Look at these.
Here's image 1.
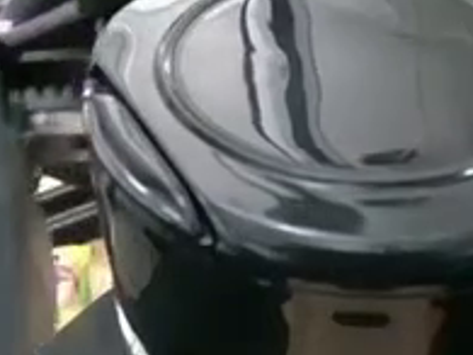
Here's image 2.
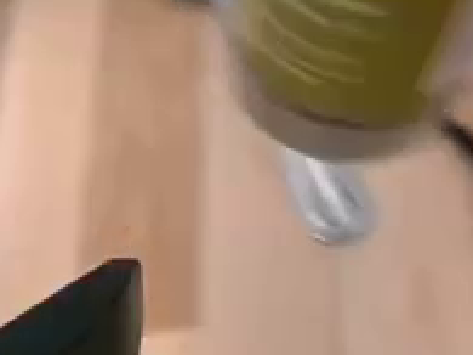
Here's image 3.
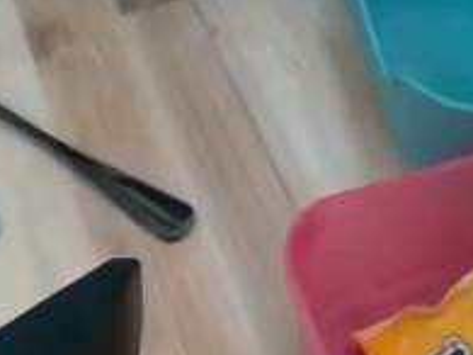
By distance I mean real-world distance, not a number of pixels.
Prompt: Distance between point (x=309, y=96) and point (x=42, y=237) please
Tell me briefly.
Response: I'd say 12.1 centimeters.

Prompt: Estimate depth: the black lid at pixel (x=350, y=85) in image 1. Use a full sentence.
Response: The camera is 6.1 centimeters from the black lid at pixel (x=350, y=85) in image 1.

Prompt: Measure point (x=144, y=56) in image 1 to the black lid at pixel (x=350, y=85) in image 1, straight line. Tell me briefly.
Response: About 1.7 centimeters apart.

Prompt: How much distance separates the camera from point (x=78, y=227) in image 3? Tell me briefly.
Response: Around 30.0 centimeters.

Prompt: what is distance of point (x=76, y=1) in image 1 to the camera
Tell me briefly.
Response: Around 16.6 centimeters.

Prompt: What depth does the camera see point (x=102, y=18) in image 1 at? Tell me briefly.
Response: 16.2 centimeters, roughly.

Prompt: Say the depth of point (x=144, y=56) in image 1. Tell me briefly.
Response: The depth is 6.5 centimeters.

